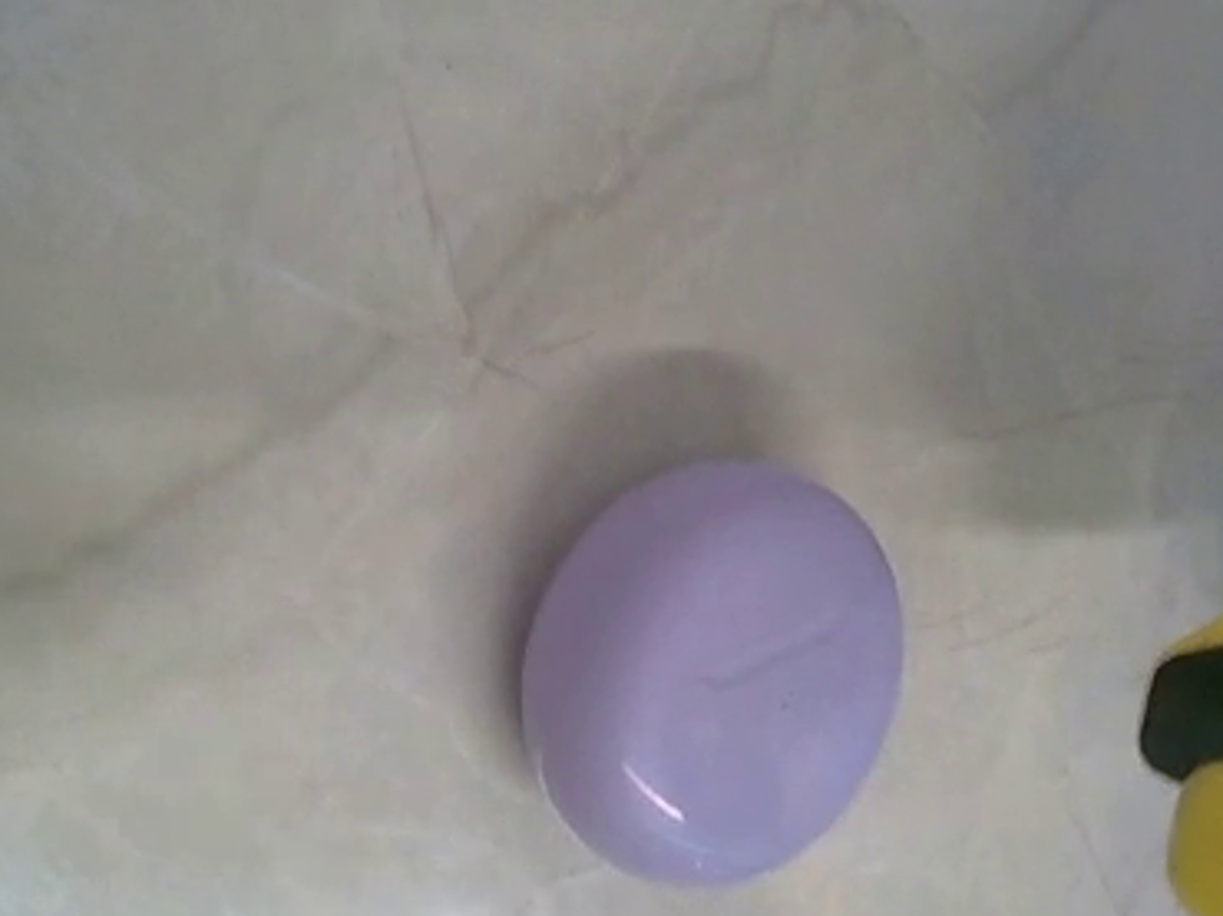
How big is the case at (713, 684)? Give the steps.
Physical size ≈ 4.7 cm
Edge pixels: (713, 461), (713, 884)
Apparent size = 884 − 461 = 423 px
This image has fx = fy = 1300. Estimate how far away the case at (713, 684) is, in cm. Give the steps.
Depth = focal length × physical size / apparent size = 1300 × 4.7 / 423 = 14.4 cm
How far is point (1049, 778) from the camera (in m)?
0.21
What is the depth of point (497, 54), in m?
0.13
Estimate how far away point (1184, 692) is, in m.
0.16
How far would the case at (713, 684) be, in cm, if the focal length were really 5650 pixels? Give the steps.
Depth = focal length × physical size / apparent size = 5650 × 4.7 / 423 = 62.8 cm
